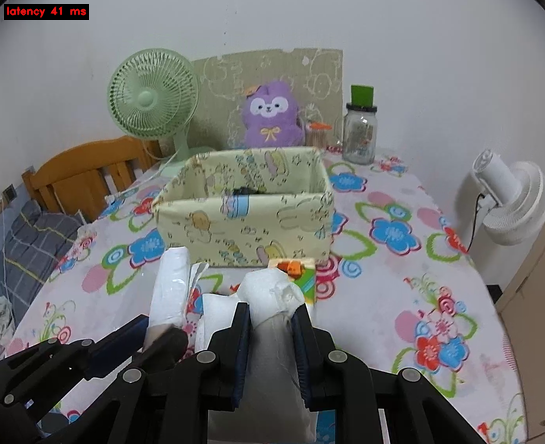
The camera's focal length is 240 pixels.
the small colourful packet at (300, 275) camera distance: 244 millimeters
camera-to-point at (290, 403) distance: 84 millimeters
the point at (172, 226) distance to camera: 254 millimeters
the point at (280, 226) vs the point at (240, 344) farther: the point at (280, 226)
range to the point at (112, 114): 432 millimeters
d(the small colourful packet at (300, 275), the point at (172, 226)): 150 millimeters
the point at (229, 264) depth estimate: 288 millimeters
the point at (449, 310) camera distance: 210 millimeters
